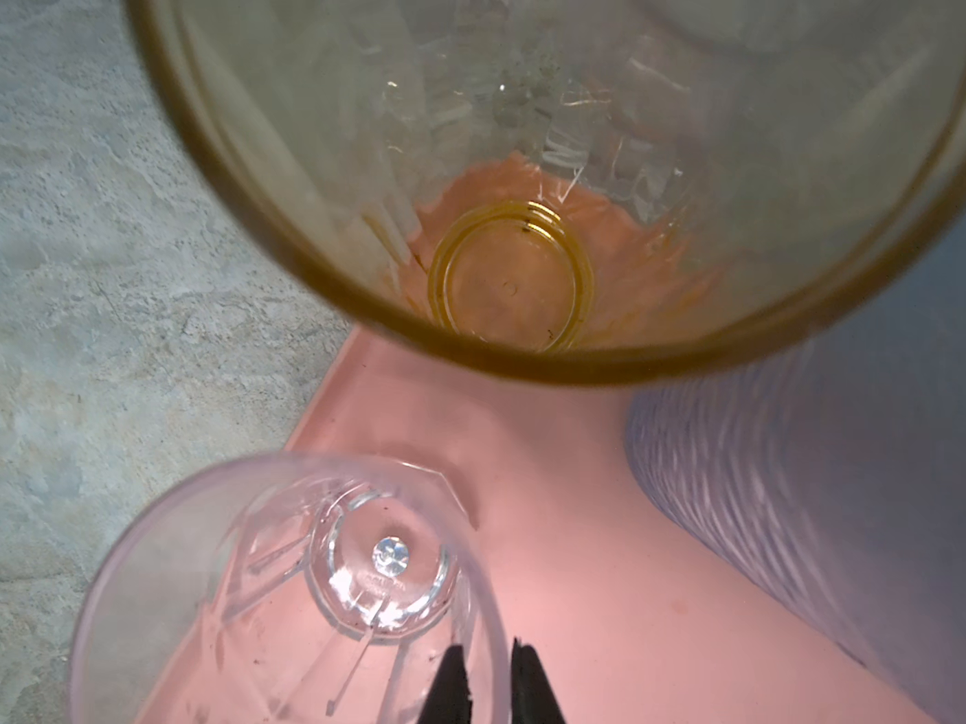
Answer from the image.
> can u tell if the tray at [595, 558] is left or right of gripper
right
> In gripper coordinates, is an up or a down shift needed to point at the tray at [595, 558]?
down
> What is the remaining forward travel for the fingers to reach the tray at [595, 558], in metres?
roughly 0.073 m
